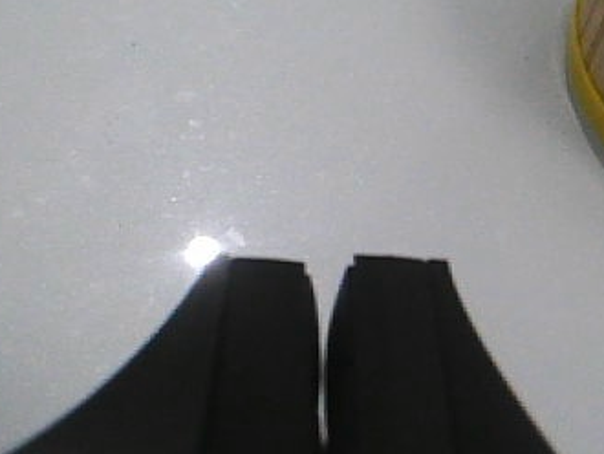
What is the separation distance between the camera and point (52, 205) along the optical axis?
348 mm

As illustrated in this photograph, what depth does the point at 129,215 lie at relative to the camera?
348 mm

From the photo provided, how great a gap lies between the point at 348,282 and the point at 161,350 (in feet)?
0.087

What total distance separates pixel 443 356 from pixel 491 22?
35.3 cm

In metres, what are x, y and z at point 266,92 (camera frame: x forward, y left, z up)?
(0.388, 0.016, 0.059)

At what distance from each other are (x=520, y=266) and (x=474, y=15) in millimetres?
141

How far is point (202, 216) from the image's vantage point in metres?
0.350

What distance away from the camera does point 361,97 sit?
15.35 inches

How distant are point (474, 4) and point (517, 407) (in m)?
0.368

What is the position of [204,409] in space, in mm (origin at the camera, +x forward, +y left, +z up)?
(85, 9, -16)

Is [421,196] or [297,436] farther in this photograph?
[421,196]

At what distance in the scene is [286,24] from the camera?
0.413 metres

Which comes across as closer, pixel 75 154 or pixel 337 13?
pixel 75 154

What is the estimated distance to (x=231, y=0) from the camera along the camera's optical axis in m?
0.419

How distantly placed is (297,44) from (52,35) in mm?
110

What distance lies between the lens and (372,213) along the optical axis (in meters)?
0.357

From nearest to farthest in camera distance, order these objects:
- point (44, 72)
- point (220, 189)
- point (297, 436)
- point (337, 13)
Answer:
point (297, 436), point (220, 189), point (44, 72), point (337, 13)

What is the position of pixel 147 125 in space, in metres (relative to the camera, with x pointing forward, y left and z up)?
(0.373, 0.064, 0.042)

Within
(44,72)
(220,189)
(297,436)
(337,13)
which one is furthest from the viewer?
(337,13)

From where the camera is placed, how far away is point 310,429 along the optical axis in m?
0.086

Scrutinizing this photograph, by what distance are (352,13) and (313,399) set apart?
35.1 centimetres

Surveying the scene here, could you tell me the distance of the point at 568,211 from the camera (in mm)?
364

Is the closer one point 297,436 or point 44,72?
point 297,436
